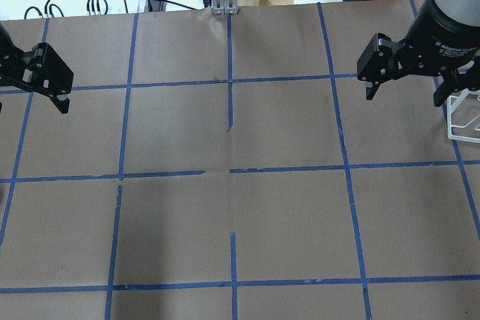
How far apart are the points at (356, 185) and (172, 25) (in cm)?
62.1
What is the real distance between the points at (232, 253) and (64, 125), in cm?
49.8
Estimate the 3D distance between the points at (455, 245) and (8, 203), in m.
0.920
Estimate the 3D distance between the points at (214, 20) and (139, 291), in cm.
69.4
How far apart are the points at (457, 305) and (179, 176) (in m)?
0.590
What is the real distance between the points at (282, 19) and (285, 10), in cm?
3.3
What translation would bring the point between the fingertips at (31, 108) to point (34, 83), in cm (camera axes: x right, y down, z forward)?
3.4, -1.6, -6.8
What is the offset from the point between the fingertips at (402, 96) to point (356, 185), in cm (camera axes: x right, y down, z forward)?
3.0, 12.9, 29.1
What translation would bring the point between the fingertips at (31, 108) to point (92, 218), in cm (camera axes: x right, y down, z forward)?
-2.6, 17.5, 33.1
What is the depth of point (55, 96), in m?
0.493
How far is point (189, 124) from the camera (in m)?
0.941
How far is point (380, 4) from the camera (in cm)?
105.5
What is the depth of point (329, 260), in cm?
79.5
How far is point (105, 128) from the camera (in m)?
0.947
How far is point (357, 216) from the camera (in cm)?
83.0
